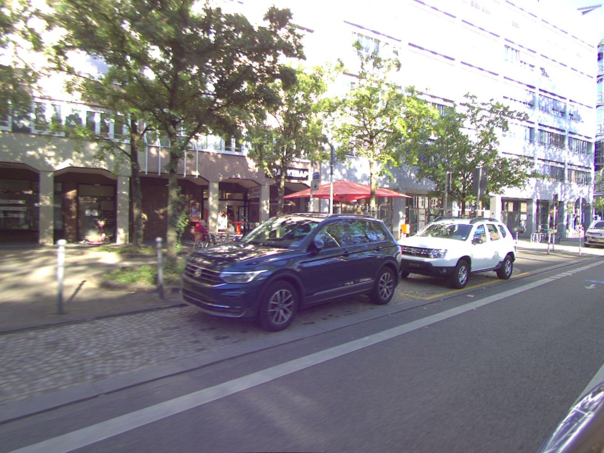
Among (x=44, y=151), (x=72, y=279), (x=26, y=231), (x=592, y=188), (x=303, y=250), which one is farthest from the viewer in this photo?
(x=592, y=188)

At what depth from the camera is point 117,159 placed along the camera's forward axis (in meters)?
14.3

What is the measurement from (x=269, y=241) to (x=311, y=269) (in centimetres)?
87

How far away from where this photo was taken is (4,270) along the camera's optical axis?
905cm

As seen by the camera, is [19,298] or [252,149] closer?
[19,298]

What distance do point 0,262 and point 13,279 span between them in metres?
3.48

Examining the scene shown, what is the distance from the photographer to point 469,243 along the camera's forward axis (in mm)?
9283

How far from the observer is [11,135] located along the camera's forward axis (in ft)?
50.0

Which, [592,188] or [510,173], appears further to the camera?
[592,188]

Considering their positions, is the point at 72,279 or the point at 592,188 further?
the point at 592,188

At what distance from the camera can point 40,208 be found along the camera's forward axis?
15.9 m

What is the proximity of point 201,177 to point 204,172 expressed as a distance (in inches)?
20.4

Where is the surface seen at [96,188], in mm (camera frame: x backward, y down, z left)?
(-23762, -2364, 13449)

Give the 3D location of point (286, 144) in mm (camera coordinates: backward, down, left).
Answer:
(-15734, -3331, 656)

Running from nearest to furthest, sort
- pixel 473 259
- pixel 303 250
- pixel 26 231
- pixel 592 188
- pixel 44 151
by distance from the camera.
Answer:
pixel 303 250
pixel 473 259
pixel 44 151
pixel 26 231
pixel 592 188

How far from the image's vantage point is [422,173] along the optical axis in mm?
24660

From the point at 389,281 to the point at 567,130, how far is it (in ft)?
140

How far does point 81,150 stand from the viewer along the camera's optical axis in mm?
16683

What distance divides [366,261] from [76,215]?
18410mm

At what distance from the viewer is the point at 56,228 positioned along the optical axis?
18228 mm

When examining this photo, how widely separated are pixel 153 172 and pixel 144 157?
103 cm

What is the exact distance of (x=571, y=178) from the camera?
133ft

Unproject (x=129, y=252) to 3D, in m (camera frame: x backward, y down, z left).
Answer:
(-12.75, 0.87, 6.00)
